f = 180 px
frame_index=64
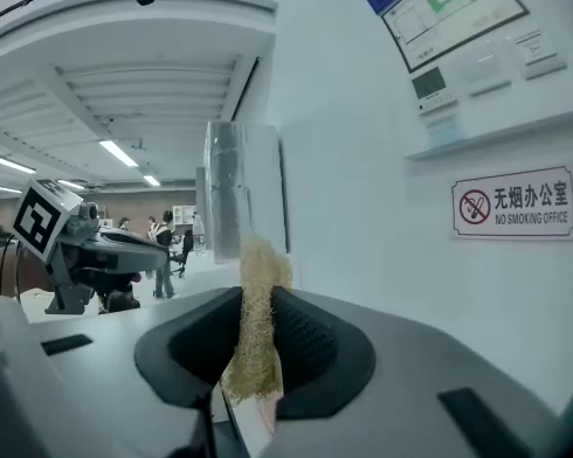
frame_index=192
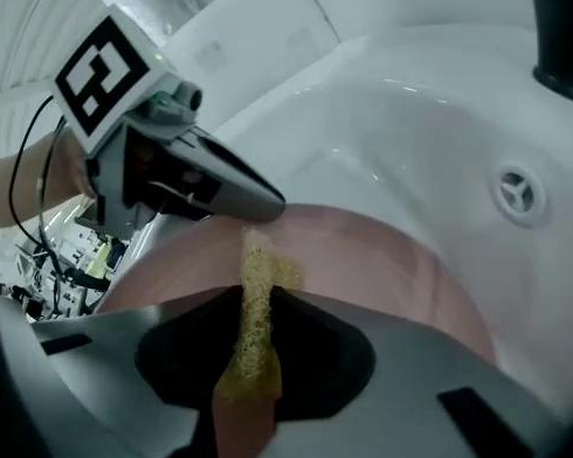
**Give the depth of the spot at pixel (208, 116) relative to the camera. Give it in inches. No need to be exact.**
Approximately 13 in

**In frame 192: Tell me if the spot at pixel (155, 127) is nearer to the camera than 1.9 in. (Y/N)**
N

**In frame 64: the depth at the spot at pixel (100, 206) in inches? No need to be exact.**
Approximately 146 in

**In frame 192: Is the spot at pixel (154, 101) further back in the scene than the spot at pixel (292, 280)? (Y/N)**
N

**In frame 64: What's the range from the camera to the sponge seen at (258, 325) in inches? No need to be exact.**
Approximately 4 in

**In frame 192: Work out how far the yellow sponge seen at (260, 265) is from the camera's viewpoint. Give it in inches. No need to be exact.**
Approximately 5 in

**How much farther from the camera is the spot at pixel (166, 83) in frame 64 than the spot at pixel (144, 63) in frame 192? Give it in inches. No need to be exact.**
43 in

